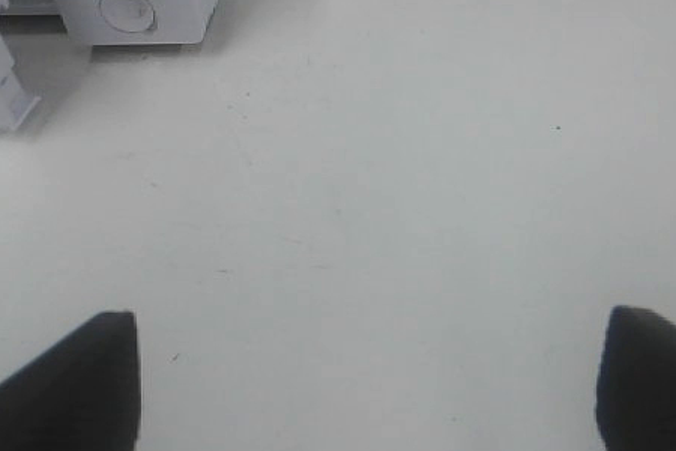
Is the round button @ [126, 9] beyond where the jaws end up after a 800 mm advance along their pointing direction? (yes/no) no
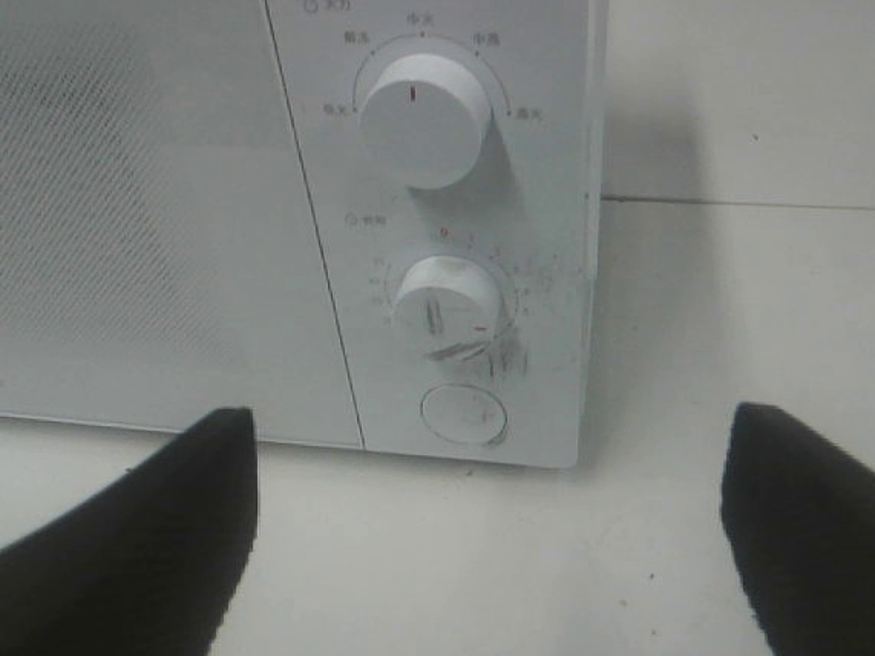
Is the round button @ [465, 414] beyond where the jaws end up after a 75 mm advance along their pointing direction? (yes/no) yes
